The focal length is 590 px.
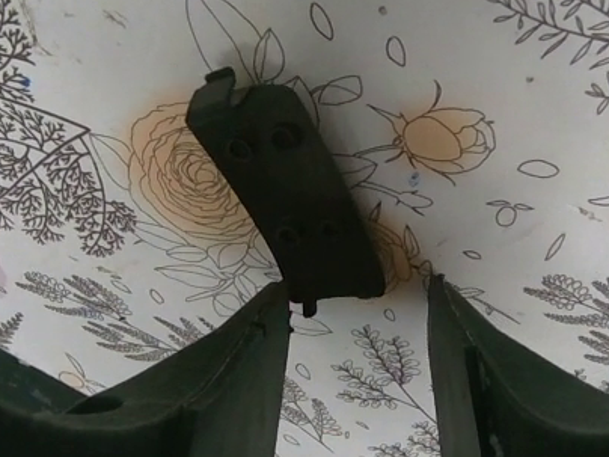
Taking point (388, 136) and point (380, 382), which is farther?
point (380, 382)

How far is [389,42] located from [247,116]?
0.106 ft

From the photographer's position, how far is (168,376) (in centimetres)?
9.0

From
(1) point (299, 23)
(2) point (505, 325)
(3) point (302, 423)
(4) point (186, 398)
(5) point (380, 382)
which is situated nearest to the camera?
(4) point (186, 398)

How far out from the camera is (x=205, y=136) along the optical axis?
12.6 cm

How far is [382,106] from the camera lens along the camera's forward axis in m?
0.12

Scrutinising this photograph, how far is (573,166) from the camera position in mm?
120

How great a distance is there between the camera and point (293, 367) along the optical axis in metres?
0.18

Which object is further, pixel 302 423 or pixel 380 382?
pixel 302 423

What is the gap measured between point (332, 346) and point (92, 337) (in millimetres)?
75

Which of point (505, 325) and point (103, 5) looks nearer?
point (103, 5)

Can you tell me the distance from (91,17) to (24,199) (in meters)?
0.06

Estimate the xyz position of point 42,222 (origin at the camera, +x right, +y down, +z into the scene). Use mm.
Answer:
(-68, -2, 162)

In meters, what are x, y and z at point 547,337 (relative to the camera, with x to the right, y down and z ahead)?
(0.064, 0.029, 0.150)

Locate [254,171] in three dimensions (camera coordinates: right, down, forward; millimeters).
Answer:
(-11, -12, 130)

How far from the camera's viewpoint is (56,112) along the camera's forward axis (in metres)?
0.14

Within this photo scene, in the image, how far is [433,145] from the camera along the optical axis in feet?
0.41

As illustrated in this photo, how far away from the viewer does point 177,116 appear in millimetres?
134

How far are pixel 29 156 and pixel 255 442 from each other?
0.09 meters

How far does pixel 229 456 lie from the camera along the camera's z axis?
84 mm

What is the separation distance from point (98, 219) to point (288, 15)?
7.6 cm

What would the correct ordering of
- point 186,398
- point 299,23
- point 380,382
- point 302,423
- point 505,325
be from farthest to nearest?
point 302,423 > point 380,382 > point 505,325 > point 299,23 > point 186,398

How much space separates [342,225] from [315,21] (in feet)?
0.15
